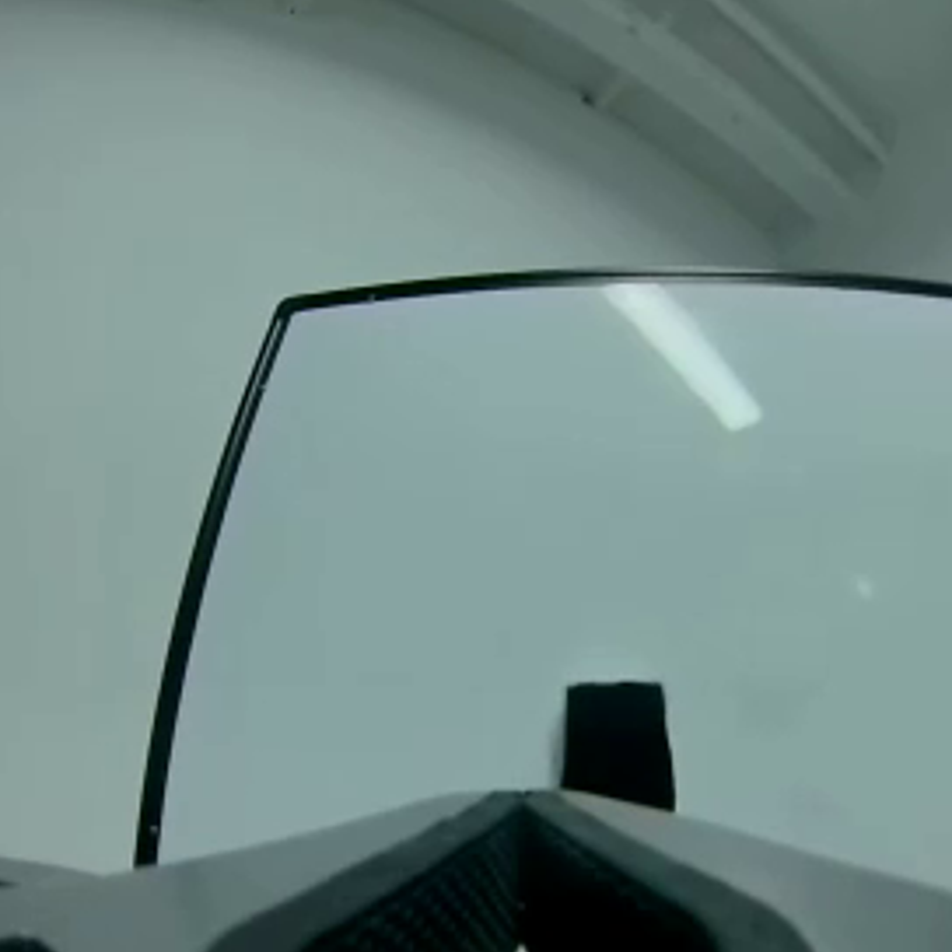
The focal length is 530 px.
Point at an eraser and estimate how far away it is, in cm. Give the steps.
Pixel: (617, 747)
Edges: (561, 747), (670, 747)
Apparent span = 670 − 561 = 109 px
Real span ≈ 5.4 cm
Depth = focal length × real span / apparent span = 530 × 5.4 / 109 = 26.3 cm
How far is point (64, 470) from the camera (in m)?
0.532
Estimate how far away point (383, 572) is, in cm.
33.4
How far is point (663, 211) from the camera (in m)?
1.589
